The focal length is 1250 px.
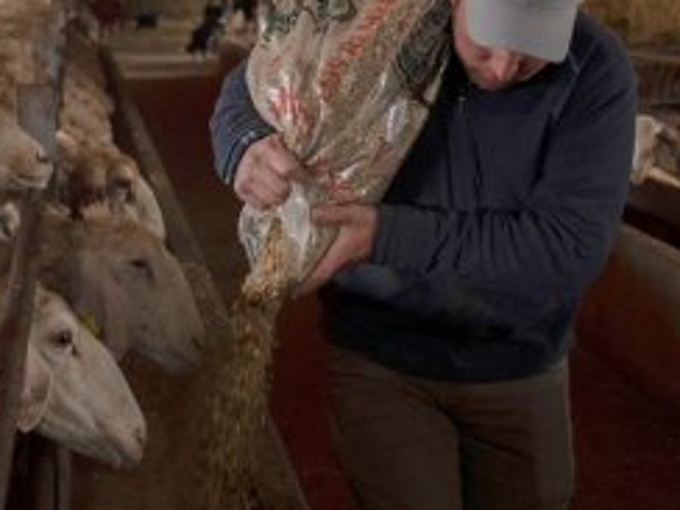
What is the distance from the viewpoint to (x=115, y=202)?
528 cm

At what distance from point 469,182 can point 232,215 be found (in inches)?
275

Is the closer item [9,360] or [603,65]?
[9,360]

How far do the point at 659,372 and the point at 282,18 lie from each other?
3.51m

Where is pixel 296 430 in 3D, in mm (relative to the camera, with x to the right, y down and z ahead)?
(-183, 717, 5169)

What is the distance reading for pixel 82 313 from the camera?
4.15m

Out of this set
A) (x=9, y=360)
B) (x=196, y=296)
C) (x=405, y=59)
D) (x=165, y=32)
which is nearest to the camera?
(x=9, y=360)

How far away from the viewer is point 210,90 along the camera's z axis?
57.1 feet

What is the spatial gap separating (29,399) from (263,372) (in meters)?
0.62

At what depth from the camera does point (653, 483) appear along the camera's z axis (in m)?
4.74

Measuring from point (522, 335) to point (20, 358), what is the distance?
996mm

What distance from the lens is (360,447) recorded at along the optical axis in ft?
8.18

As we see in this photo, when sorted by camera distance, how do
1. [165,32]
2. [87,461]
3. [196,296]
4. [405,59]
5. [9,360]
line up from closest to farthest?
[9,360], [405,59], [87,461], [196,296], [165,32]

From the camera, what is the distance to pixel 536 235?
7.47ft

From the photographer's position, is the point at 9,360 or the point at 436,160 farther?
the point at 436,160

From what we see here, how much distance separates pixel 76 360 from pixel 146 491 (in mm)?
1691

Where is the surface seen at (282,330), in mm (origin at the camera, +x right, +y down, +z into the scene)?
(-299, 387, 6474)

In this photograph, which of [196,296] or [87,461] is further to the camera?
[196,296]

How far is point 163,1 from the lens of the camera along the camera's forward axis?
37.1 meters

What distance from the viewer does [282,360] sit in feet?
19.8

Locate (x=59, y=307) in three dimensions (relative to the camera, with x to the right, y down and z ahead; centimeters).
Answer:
(-64, 12, 279)

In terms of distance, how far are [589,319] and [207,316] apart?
2.09 meters

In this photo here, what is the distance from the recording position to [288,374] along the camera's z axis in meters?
5.84
